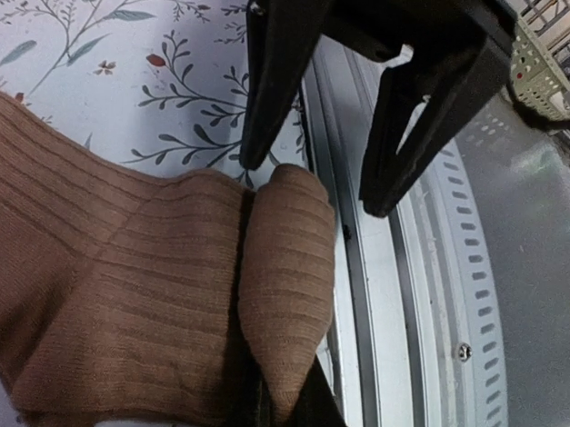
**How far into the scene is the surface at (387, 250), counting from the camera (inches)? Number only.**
5.6

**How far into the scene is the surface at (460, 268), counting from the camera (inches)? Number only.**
6.2

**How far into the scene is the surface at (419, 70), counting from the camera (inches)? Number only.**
4.4

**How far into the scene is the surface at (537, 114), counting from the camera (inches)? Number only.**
13.4

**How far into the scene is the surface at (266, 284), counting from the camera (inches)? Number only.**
3.4

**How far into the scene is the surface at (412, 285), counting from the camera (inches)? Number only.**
5.6

